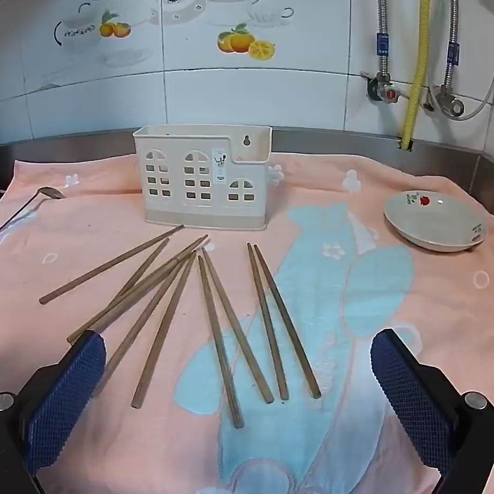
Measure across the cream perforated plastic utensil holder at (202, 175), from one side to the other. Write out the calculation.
Physical size: about 15.3 cm
Edge pixels: (200, 227), (202, 125)
Size in pixels = sqrt((202 - 200)^2 + (227 - 125)^2) = 102 px
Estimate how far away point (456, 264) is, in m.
0.386
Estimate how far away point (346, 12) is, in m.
0.438
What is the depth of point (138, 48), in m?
0.505
